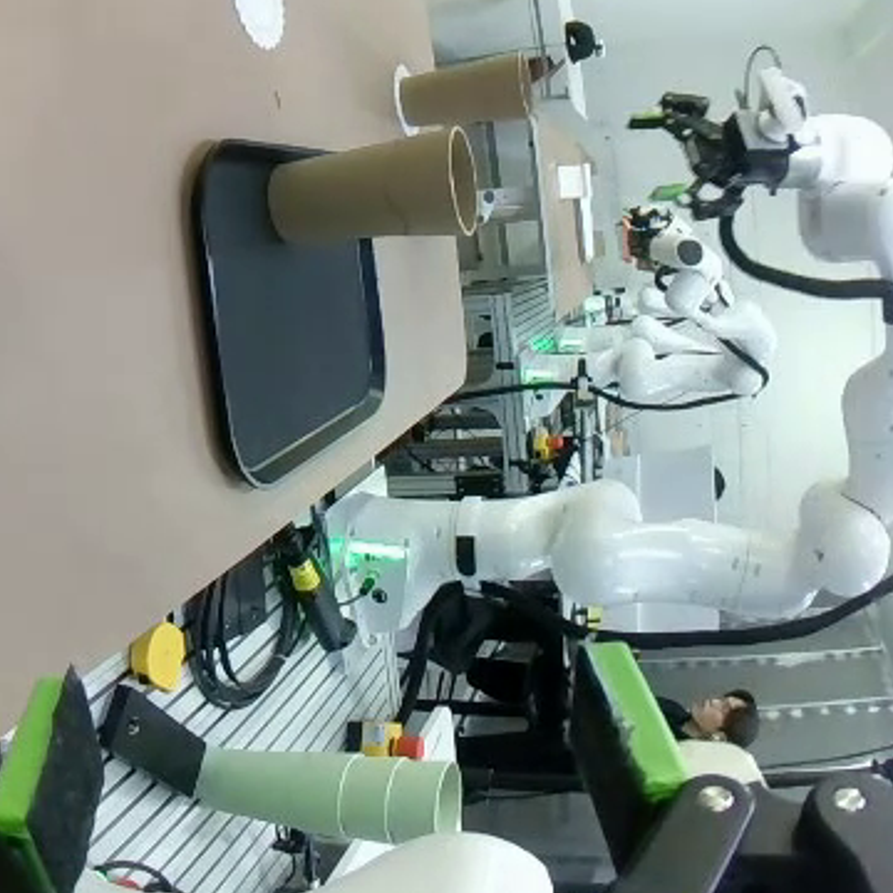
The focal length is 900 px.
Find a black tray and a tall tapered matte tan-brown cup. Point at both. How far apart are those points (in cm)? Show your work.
Black tray: pixel (291, 316), depth: about 75.6 cm
Tall tapered matte tan-brown cup: pixel (403, 187), depth: about 67.2 cm
Gap across the image: about 12.9 cm
Depth gap = 75.6 - 67.2 = 8.4 cm
Straight-line distance = sqrt(gap across the image^2 + depth gap^2) = sqrt(12.9^2 + 8.4^2) = 15.4 cm
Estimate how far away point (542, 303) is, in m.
3.044
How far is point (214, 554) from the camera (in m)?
0.621
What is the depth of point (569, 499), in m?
1.123
